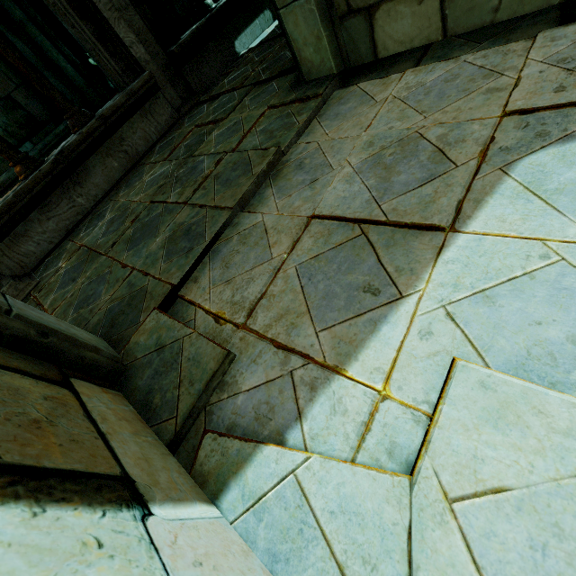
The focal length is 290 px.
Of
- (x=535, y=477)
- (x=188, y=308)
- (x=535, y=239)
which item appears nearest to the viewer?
(x=535, y=477)

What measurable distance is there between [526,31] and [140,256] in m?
3.60

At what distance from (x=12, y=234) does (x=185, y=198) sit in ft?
8.73

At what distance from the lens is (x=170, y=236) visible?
2.70m

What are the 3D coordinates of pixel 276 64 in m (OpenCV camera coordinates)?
(-0.16, -3.17, 4.08)

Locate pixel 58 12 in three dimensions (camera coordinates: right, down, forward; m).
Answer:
(-3.00, -3.60, 3.76)

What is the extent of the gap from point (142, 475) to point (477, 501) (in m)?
1.11

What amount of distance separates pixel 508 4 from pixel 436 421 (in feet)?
9.40

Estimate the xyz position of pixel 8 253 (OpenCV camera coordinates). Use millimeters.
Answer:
(-3633, -450, 3744)

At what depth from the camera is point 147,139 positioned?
466cm

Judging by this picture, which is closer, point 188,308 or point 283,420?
point 283,420

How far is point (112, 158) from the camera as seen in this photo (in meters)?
4.37

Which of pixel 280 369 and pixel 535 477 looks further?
pixel 280 369

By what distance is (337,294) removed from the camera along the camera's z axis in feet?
5.15

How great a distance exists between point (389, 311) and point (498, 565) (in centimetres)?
88

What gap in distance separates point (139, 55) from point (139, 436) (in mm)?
5494

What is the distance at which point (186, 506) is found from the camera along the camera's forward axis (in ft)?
3.38

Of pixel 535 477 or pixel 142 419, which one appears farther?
pixel 142 419

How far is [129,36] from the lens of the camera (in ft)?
14.0

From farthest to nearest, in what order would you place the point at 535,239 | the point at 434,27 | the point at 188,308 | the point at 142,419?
the point at 434,27 → the point at 188,308 → the point at 142,419 → the point at 535,239

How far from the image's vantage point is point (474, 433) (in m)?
0.93

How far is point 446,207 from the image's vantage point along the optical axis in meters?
1.53

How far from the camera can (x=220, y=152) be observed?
3209 millimetres
